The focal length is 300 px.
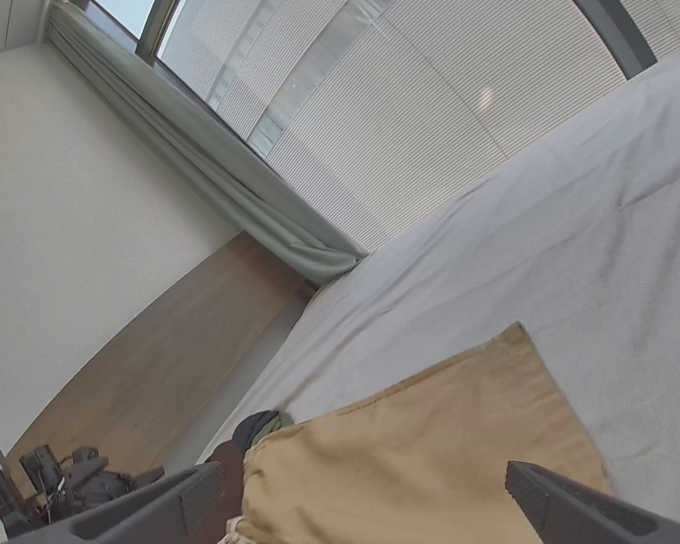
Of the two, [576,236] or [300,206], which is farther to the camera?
[300,206]

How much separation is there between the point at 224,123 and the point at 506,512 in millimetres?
1693

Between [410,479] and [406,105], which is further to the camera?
[406,105]

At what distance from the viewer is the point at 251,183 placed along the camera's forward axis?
1295 mm

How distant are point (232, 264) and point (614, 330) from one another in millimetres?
1336

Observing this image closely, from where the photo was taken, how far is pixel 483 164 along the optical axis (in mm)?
1065

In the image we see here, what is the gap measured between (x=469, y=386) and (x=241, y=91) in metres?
1.527

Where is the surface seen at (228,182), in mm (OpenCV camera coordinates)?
(-491, -401, 1304)

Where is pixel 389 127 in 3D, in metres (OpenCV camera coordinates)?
(0.189, -0.575, 1.154)

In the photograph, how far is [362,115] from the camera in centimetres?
117.2

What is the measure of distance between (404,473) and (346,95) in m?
1.284

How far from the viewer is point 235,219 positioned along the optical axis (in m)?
1.364

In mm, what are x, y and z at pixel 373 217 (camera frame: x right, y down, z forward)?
(149, -249, 1376)

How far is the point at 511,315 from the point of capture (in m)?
0.323

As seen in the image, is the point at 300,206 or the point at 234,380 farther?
the point at 300,206

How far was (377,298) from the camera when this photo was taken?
2.472ft

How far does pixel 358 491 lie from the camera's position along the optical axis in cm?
26.8

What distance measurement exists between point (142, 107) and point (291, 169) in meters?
0.809

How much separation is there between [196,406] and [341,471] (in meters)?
0.820

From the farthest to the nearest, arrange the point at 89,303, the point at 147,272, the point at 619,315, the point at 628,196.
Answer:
the point at 147,272 > the point at 89,303 > the point at 628,196 > the point at 619,315

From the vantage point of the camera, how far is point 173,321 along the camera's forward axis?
3.421 ft

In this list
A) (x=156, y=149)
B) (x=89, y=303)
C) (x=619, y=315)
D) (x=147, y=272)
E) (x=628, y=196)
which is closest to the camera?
(x=619, y=315)

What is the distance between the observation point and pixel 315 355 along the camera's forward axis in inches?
29.45
